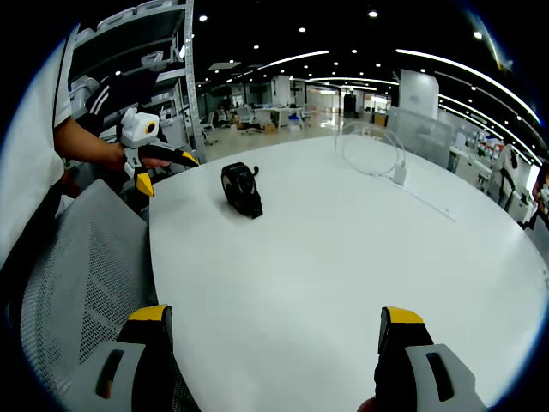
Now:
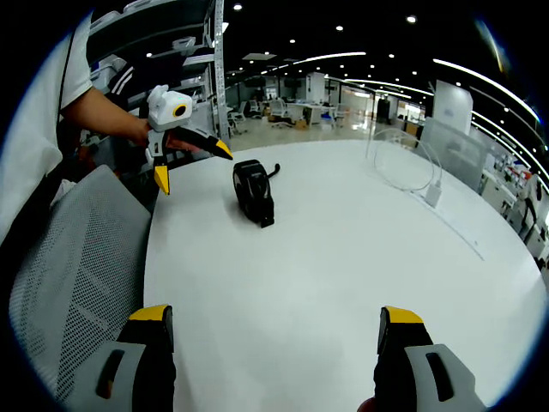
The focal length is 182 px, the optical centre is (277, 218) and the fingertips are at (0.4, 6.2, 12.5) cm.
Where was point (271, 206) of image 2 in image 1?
[258, 200]
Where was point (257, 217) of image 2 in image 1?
[248, 210]
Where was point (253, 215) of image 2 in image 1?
[244, 208]
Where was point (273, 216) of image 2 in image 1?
[262, 208]
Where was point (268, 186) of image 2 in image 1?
[254, 183]
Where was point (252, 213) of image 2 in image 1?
[243, 207]
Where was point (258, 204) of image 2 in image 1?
[248, 199]
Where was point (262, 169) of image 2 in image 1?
[247, 169]
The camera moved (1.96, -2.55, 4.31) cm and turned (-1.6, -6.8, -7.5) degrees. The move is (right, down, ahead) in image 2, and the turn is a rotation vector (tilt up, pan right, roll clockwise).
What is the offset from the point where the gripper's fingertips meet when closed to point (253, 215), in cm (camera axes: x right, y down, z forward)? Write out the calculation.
Match in image 1: (244, 208)
Lens distortion: too large to triangulate
Depth ≈ 28.9 cm
Right of the camera = (x - centre x) × depth / focal length = (253 - 277) × 28.9 / 182 = -3.8 cm
Down from the camera = (y - centre y) × depth / focal length = (215 - 218) × 28.9 / 182 = -0.5 cm
Offset = (right, down, depth) - fingertips = (-3.8, -0.5, 28.9) - (0.4, 6.2, 12.5) = (-4.2, -6.7, 16.4) cm
Between the fingers? no
